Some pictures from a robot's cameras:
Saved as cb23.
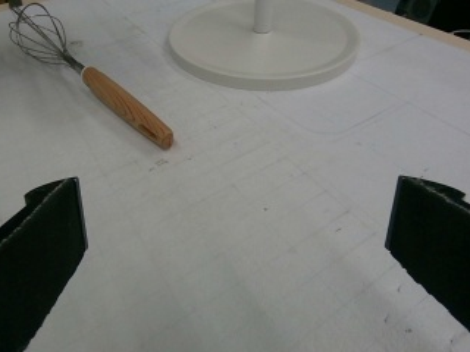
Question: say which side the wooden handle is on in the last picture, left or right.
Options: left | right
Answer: left

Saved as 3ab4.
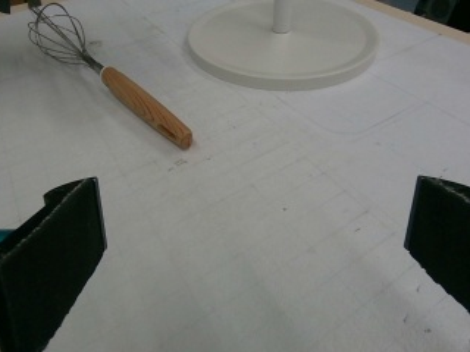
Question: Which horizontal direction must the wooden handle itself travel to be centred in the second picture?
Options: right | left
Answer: right

